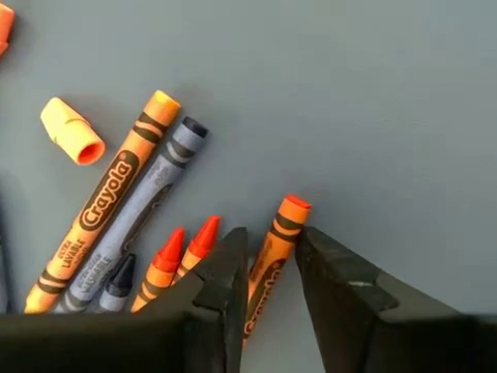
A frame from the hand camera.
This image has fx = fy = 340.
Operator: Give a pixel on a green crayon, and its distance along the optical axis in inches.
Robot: I can't tell, because I don't see any green crayon.
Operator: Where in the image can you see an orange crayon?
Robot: <272, 254>
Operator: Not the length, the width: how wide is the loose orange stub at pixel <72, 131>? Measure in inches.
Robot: approx. 0.4 inches
